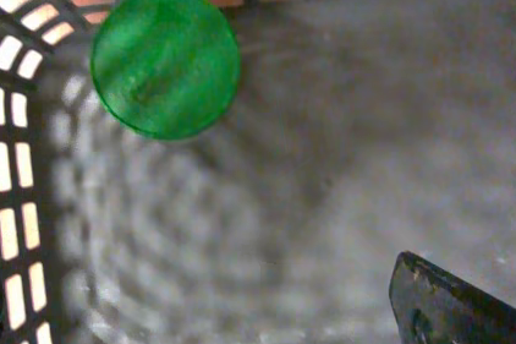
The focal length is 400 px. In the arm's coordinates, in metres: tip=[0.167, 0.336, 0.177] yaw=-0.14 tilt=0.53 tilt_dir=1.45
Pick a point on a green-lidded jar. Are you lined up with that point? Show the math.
Green-lidded jar: pixel (164, 61)
Going straight down, the gripper lands at: (200, 211)
Error right in the image ~ -0.016 m
Error up in the image ~ 0.071 m
Image right, in the arm's axes = (cos(yaw), sin(yaw)) = (cos(-0.14), sin(-0.14)) = (0.990, -0.140)
Image up, in the arm's axes = (-sin(yaw), cos(yaw)) = (0.140, 0.990)
Move = error right * image right + error up * image up = -0.016 * (0.990, -0.140) + 0.071 * (0.140, 0.990) = (-0.006, 0.073) m
Goal = tip + move = (0.167, 0.336) + (-0.006, 0.073) = (0.161, 0.409) m
Distance to move = sqrt((-0.006)**2 + 0.073**2) = 0.073 m
Lined up (within 0.02 m)? 0.073 >= 0.02, so no
